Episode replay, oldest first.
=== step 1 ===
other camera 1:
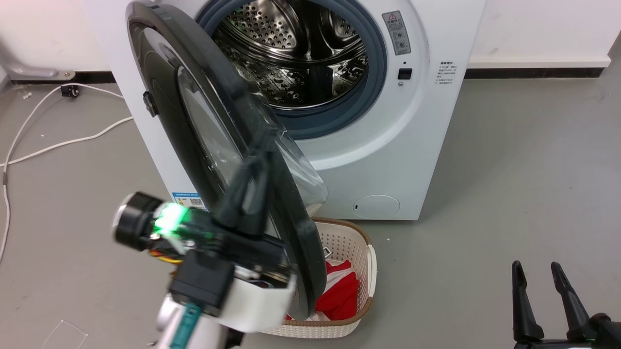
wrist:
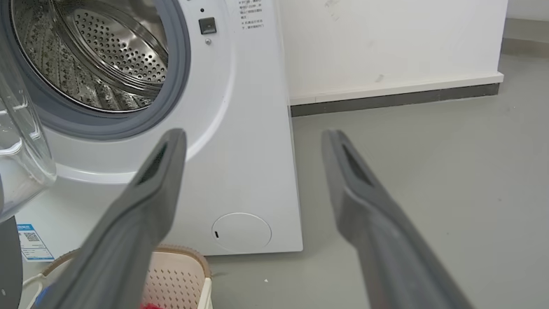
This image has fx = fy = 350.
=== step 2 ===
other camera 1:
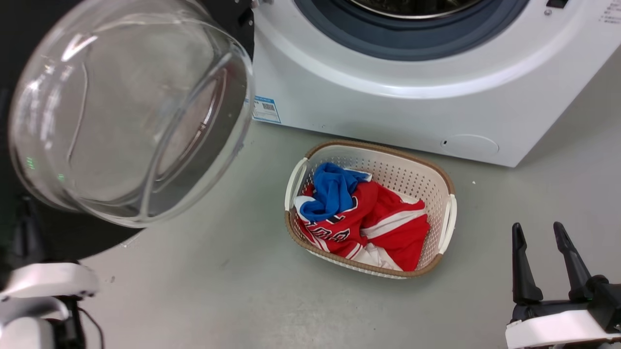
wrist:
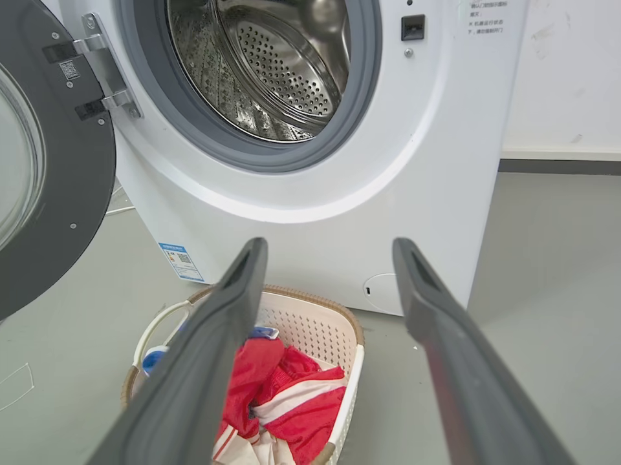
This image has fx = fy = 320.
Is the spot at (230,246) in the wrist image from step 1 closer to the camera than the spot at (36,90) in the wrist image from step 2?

no

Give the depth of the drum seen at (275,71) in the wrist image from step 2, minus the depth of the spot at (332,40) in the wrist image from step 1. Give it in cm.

-31.2 centimetres

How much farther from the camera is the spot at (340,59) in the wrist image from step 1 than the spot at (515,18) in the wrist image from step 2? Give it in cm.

83.3 centimetres

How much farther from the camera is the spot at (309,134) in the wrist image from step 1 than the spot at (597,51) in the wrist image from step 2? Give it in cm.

42.0 centimetres

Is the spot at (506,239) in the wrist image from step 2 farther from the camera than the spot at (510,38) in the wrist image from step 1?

no

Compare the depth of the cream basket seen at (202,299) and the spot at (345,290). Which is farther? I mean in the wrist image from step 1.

the spot at (345,290)

